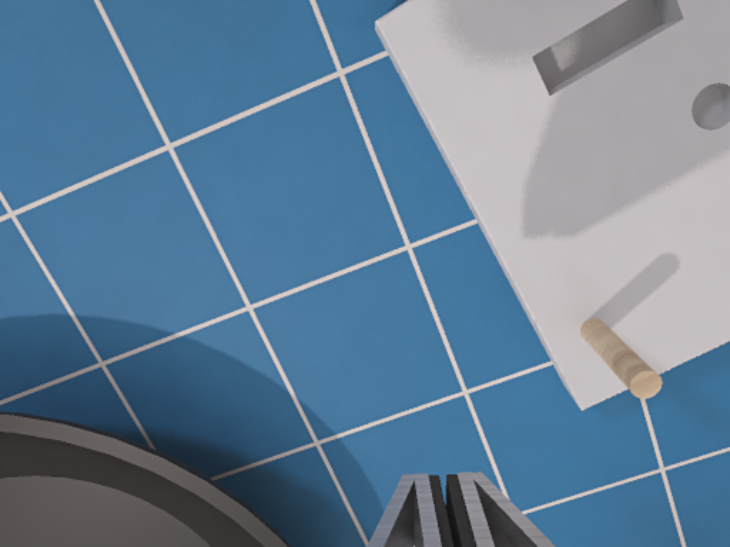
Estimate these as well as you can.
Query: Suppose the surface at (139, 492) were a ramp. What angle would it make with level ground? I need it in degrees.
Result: 23
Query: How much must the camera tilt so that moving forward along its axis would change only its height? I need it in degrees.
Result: 18
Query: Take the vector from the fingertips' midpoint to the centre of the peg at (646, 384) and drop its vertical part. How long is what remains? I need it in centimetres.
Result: 4.2
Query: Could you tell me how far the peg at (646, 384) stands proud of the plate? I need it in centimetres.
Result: 2.6
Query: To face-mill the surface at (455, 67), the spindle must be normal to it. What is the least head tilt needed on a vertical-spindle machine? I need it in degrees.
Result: 0
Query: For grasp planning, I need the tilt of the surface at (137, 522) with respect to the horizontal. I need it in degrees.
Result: 0
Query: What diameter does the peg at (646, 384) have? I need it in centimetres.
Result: 0.6
